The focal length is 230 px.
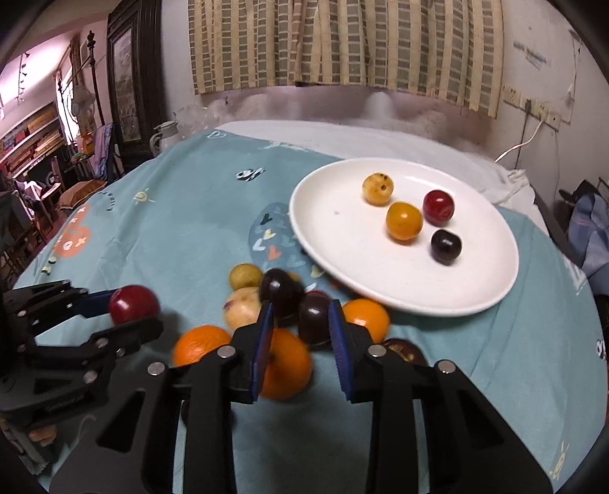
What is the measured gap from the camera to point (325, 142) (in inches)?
18.11

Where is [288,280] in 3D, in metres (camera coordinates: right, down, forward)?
(-0.008, 0.020, 0.147)

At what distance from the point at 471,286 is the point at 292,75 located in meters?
0.911

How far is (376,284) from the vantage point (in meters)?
0.186

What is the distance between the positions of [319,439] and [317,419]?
1.4 cm

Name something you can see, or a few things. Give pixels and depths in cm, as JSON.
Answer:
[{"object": "white oval plate", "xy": [343, 243], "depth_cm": 22.6}, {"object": "dark purple plum", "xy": [314, 318], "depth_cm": 13.0}]

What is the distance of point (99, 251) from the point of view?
230mm

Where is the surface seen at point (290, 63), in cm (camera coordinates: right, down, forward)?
(-4.2, -70.8, 69.0)

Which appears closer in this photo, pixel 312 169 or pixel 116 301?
pixel 116 301

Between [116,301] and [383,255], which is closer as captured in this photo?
[116,301]

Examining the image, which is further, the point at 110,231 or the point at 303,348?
the point at 110,231

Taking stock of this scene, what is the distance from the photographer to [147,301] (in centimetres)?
13.3

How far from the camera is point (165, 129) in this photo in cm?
80.6

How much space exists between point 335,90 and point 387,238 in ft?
3.072

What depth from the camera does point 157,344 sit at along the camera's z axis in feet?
0.505

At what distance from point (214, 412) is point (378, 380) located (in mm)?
52

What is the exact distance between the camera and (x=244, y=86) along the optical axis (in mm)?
945

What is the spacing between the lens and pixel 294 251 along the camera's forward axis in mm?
219
